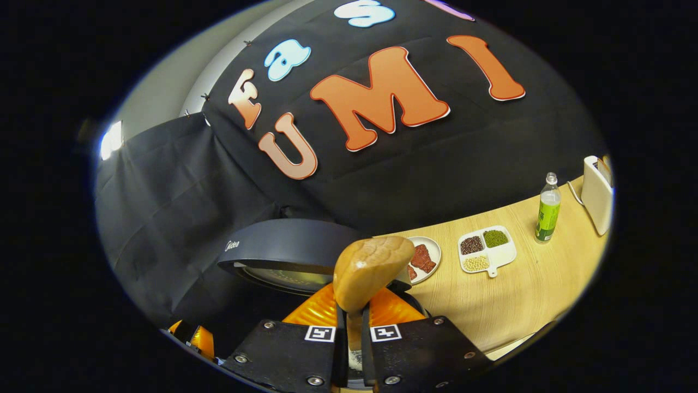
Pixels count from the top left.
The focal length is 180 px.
Question: Is the round plate seen at [425, 258] nearer than 640 mm to the camera or not?
Answer: yes

Question: Order point [257, 119] and point [275, 262] by distance to the camera: which is closest?
Answer: Point [275, 262], I think.

Question: Is the camera closer to point [365, 144] than to the divided dish seen at [486, 250]?
Answer: no

Question: depth from camera for point [434, 136]
Report lengths in mm. A rough figure will do.
Answer: Roughly 451 mm.

Question: What's the camera's distance to point [467, 126]? Report lengths in mm. A rough figure will do.
Answer: It's roughly 387 mm from the lens.

Question: From this vantage point, how far off is point [355, 167]? Report lengths in mm. A rough figure will do.
Answer: 615 mm.

